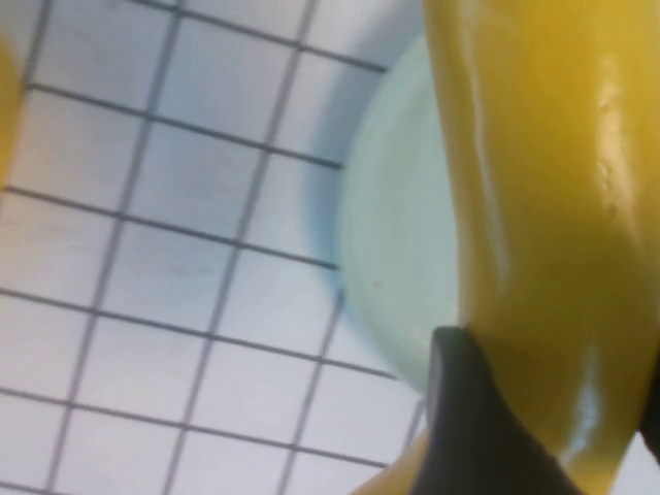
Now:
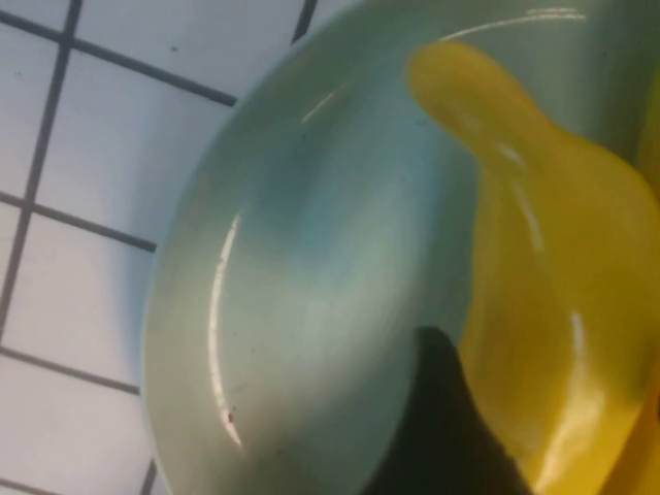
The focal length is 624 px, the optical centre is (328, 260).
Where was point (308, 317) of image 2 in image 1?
[422, 210]
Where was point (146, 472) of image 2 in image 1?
[323, 334]
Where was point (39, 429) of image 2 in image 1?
[254, 310]
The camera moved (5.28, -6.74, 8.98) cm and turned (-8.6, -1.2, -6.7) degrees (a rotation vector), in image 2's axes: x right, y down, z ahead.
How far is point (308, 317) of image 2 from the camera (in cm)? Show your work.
Same point in image 1: (422, 210)
Lens distortion: small
With the camera's turn undone = (422, 210) rotated by (8.6, 1.2, 6.7) degrees = (449, 126)
Parallax in y = 126 - 317 = -191 px
Pixels from centre = 126 - 260 = -134 px
Depth = (focal length * move down - pixels from centre * move ahead) / parallax = (624 * (-6.74) - (-134) * 8.98) / (-191) = (-4205.76 - (-1203.32)) / (-191) = -3002.44 / (-191) = 15.7 cm
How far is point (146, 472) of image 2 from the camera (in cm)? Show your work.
Same point in image 1: (323, 334)
Lens distortion: small
With the camera's turn undone = (323, 334) rotated by (8.6, 1.2, 6.7) degrees = (333, 240)
Parallax in y = 240 - 472 = -232 px
Pixels from centre = 240 - 260 = -20 px
Depth = (focal length * move down - pixels from centre * move ahead) / parallax = (624 * (-6.74) - (-20) * 8.98) / (-232) = (-4205.76 - (-179.6)) / (-232) = -4026.16 / (-232) = 17.4 cm
